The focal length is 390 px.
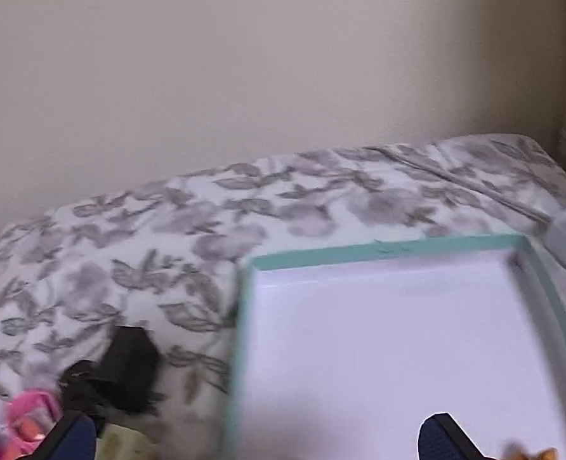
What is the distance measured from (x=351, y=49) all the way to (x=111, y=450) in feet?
1.525

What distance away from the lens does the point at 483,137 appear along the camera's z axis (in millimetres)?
456

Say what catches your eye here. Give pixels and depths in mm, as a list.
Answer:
- black charger (130,367): 235 mm
- teal-rimmed white tray (374,246): 295 mm

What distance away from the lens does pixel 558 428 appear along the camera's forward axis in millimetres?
179

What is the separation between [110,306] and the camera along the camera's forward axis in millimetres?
331

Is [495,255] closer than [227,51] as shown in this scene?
Yes

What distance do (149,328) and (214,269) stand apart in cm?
7.9

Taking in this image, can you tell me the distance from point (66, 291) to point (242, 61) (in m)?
0.326

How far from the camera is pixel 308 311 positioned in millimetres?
287

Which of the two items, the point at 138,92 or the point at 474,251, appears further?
the point at 138,92

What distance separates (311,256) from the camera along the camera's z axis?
301mm

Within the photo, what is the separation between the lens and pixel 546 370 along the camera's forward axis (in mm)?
213

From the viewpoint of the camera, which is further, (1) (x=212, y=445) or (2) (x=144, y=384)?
(2) (x=144, y=384)

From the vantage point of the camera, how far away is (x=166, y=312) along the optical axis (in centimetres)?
31.5

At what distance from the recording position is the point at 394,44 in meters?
0.427

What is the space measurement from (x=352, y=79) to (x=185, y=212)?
25.6 cm

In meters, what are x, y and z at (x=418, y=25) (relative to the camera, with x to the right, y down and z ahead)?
(0.166, -0.256, 0.413)

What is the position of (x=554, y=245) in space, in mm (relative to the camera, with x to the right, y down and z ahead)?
(244, 2, 290)
